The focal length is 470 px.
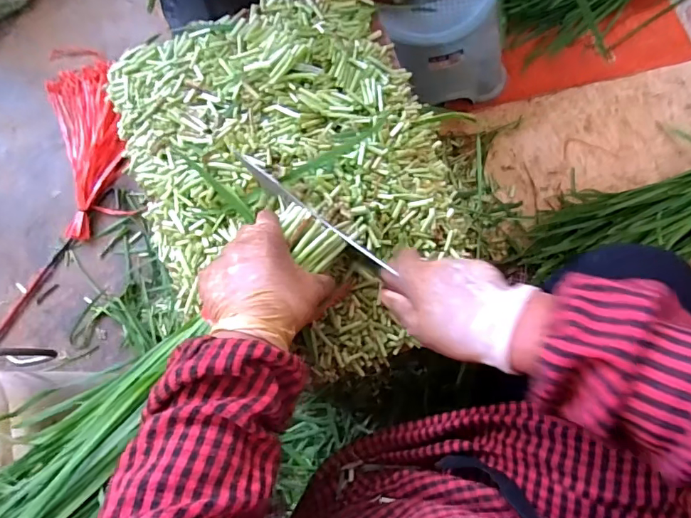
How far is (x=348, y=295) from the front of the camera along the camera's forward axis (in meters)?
0.471

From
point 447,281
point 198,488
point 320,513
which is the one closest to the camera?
point 198,488

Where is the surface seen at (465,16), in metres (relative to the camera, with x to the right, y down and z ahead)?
(0.169, -0.340, 0.642)

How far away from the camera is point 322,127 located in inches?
19.38

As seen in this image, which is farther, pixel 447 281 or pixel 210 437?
pixel 447 281

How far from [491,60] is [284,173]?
445 mm

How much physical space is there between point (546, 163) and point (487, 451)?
0.525 m

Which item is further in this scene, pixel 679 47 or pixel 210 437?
pixel 679 47

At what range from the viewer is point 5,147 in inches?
35.39

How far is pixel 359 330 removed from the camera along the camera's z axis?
1.540 feet

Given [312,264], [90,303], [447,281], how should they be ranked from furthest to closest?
1. [90,303]
2. [312,264]
3. [447,281]

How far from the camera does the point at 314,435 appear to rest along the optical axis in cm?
73.1

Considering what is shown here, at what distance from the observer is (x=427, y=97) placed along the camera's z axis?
724 mm

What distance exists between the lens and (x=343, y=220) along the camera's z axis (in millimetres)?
456

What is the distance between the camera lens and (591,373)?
0.885 feet

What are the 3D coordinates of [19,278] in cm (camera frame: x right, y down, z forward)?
(-57.9, 3.5, 87.4)

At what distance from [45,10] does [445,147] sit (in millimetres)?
809

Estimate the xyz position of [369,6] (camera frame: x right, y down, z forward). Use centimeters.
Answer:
(2.9, -29.1, 53.8)

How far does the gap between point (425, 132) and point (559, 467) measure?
341mm

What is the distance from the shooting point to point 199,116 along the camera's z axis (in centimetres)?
51.5

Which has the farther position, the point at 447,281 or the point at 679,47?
the point at 679,47

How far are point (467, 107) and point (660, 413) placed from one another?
0.642 m

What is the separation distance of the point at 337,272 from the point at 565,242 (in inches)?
16.57
